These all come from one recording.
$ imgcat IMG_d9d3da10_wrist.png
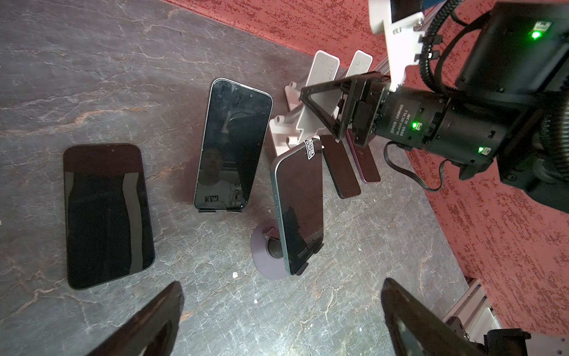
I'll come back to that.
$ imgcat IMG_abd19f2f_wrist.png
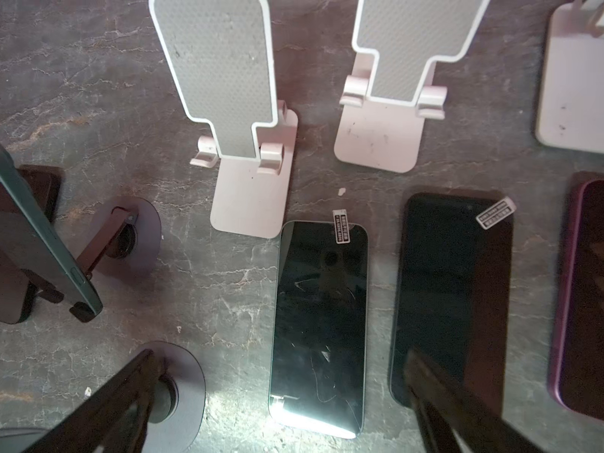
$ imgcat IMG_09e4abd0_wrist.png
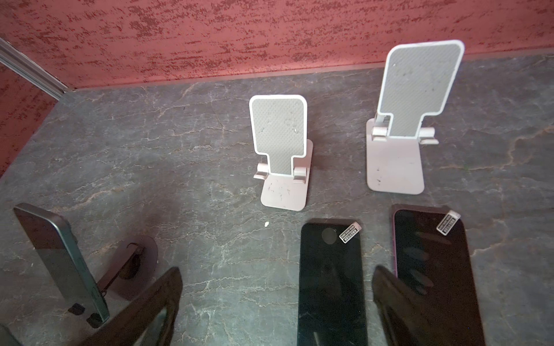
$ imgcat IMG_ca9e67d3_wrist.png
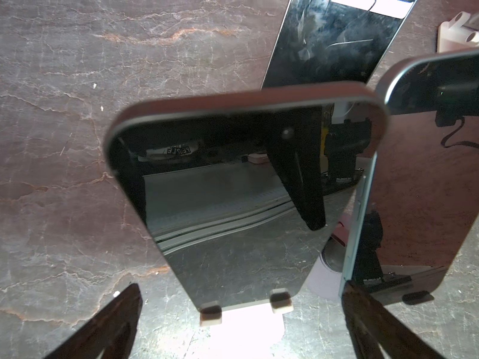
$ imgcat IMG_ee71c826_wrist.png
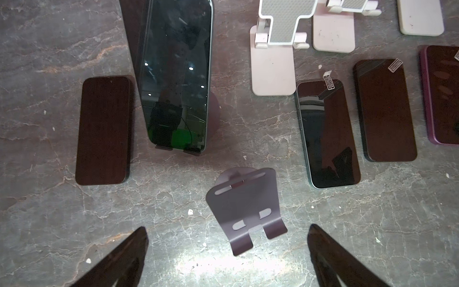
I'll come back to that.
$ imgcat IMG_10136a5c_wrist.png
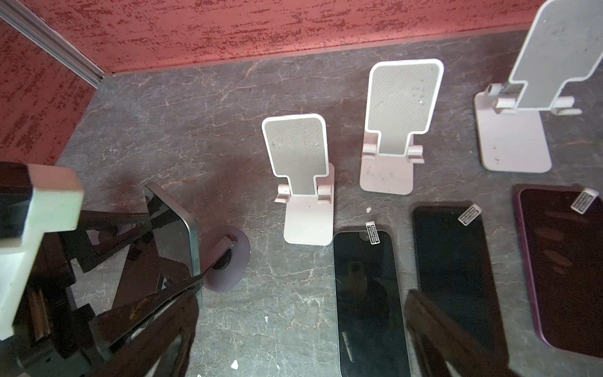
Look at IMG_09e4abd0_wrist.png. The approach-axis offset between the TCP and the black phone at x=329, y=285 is 3.2 inches.
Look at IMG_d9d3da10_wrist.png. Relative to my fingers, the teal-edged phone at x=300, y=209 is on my right.
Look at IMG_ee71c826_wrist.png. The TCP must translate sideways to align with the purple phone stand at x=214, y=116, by 0.7 inches to the left.
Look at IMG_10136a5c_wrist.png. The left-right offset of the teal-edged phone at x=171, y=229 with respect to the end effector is 4.6 inches to the left.
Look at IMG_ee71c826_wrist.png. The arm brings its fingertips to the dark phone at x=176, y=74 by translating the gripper 1.8 inches to the left, 2.9 inches up and 3.8 inches forward.
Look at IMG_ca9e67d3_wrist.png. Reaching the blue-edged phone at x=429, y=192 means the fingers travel 3.6 inches to the right, 1.5 inches up and 0.9 inches forward.
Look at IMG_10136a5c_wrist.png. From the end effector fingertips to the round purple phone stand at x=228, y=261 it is 9.1 inches.
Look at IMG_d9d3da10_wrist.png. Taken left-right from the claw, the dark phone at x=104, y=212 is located 7.7 inches to the left.
